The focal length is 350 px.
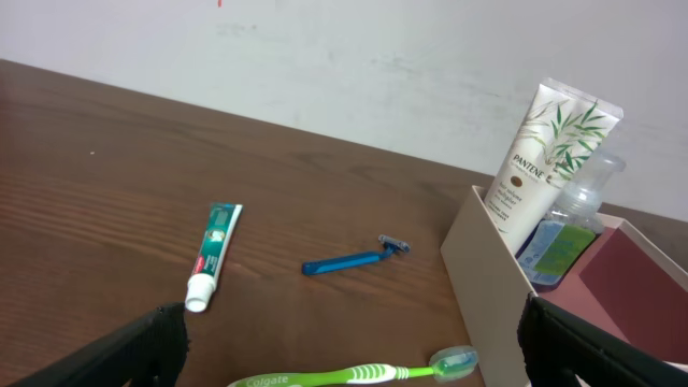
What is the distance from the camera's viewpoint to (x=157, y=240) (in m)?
0.32

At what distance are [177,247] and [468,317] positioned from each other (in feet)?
0.91

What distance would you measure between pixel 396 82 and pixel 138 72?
420 mm

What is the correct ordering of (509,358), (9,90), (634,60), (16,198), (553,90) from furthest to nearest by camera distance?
(634,60), (9,90), (16,198), (553,90), (509,358)

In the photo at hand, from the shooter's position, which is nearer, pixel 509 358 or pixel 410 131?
pixel 509 358

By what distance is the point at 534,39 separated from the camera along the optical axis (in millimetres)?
523

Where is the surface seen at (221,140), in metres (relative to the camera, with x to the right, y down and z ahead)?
(-0.182, -0.079, 0.509)

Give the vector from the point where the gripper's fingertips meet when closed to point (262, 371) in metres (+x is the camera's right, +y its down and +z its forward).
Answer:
(-0.058, 0.091, 0.150)

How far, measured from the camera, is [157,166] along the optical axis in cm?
41.8

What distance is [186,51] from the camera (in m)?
0.54

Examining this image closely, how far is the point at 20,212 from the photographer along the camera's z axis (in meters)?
0.31

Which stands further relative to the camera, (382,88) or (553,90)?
(382,88)

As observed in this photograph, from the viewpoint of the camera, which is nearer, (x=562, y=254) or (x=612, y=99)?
(x=562, y=254)

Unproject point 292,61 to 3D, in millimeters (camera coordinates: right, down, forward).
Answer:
(-85, -209, 549)

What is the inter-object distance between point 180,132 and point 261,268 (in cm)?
28.2

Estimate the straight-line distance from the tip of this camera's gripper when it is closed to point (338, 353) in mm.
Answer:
198

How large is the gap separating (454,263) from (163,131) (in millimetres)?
421

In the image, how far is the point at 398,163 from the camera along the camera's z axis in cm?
59.2

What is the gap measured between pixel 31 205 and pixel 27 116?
0.647ft

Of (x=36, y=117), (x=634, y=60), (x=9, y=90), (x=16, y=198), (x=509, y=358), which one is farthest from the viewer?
(x=634, y=60)

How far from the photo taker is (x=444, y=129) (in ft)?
1.99

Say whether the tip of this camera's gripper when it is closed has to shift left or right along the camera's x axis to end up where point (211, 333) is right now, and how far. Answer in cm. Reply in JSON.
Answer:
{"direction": "left", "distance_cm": 10.0}

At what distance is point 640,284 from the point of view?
0.35 m

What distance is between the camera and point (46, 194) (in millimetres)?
335

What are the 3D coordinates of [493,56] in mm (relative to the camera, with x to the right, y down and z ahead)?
(228, -214, 538)

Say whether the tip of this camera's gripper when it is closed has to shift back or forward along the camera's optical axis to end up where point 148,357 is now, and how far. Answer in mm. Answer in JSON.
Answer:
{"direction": "back", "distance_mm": 19}

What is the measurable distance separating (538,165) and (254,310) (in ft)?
0.87
